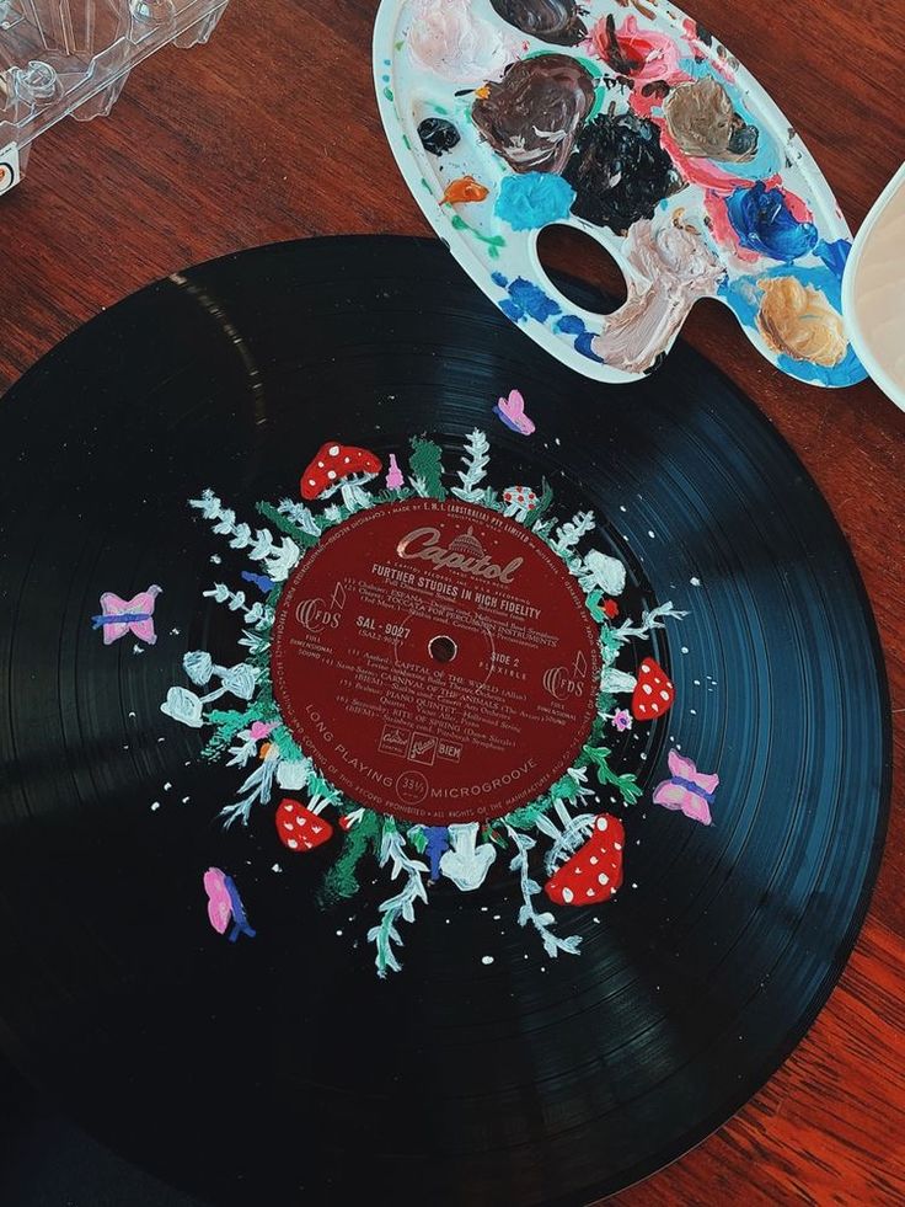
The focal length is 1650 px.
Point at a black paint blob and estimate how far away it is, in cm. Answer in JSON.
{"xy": [620, 171], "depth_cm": 52.2}
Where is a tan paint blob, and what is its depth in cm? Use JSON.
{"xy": [658, 293], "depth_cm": 51.8}
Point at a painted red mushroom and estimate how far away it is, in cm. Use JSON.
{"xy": [592, 866], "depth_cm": 47.8}
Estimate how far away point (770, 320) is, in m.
0.522
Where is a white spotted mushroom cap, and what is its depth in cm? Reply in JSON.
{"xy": [336, 468], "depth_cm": 49.5}
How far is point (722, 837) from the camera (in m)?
0.484
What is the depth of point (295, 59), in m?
0.528
